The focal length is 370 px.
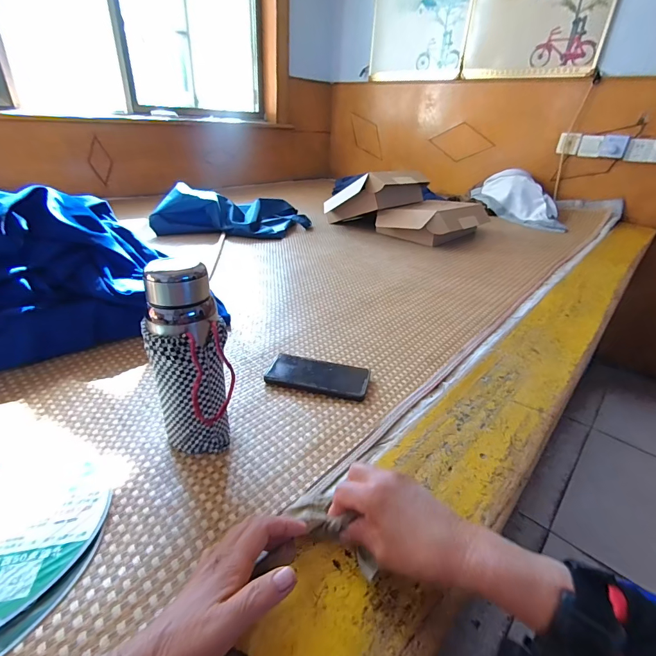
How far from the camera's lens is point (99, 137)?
163.2 cm

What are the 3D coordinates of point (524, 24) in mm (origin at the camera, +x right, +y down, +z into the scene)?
(913, -1415, 1713)

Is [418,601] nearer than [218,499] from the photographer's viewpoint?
Yes

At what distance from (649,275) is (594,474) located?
1.122 metres

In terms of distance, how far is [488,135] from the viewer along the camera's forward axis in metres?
1.967

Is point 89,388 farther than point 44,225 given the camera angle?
No

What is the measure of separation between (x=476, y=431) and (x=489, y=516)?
121mm

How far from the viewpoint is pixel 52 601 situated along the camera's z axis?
0.306 m

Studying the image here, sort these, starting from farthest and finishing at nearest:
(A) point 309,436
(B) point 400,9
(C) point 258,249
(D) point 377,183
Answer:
(B) point 400,9, (D) point 377,183, (C) point 258,249, (A) point 309,436

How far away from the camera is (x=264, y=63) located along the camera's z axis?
7.198ft

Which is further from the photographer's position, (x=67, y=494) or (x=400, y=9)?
(x=400, y=9)

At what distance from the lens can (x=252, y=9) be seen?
2046 millimetres

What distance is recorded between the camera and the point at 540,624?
0.237 metres

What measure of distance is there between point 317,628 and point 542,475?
48.50 inches

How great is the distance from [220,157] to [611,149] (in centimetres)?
191.6

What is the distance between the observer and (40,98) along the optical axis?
5.026 feet

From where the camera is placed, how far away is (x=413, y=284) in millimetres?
985

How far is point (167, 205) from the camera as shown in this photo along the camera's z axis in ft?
4.146

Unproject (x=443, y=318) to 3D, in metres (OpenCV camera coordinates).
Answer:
(0.257, -0.021, 0.815)

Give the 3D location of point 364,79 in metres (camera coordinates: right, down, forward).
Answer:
(0.231, -1.553, 2.305)

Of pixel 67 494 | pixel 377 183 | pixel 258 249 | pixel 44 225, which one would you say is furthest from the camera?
pixel 377 183

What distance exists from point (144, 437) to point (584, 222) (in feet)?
6.064

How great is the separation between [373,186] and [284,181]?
1.266 meters
